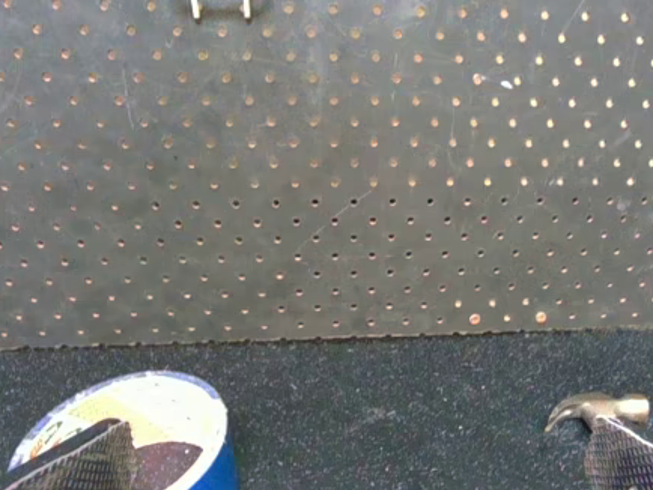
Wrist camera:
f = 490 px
Is the gripper going to be short of the tape roll near x=170, y=405 even after moving 6 centimeters in the direction it points? Yes or no?
Answer:
Yes
Which way should the end effector shift to line up with the tape roll near x=170, y=405, left or right?
Answer:
Easy: left.
How far in front of the tool tip does the pegboard near x=393, y=166 sit along the approach axis, ignoring sideways offset?
Answer:
25.7 centimeters more.
How far laterally do the gripper fingers have to travel to be aligned with the pegboard near x=393, y=166?
Answer:
Just about 1.5 centimeters right.
